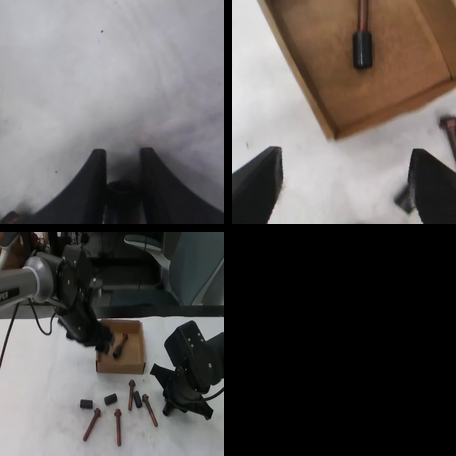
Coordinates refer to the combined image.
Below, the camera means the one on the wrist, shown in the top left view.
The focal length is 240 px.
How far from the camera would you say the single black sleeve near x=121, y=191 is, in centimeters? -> Roughly 10.8 cm
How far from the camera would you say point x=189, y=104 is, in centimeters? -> Roughly 11.9 cm
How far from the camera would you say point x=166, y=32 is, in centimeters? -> Roughly 11.9 cm
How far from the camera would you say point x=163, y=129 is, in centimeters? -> Roughly 12.3 cm
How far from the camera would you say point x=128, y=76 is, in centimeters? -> Roughly 12.6 cm
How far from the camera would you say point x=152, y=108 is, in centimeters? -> Roughly 12.4 cm
